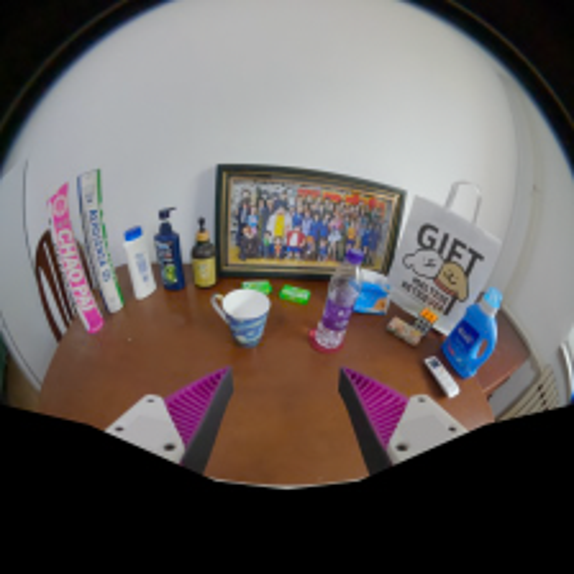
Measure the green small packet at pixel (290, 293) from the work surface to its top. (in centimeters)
2.5
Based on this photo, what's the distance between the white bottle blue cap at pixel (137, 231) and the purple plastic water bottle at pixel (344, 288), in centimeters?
52.1
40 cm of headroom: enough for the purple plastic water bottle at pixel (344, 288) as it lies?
yes
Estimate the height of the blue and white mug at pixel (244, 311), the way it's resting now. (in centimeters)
11.2
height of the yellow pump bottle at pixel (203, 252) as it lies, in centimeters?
16.5
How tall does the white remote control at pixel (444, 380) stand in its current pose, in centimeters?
2.7
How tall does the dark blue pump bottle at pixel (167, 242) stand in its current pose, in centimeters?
18.0
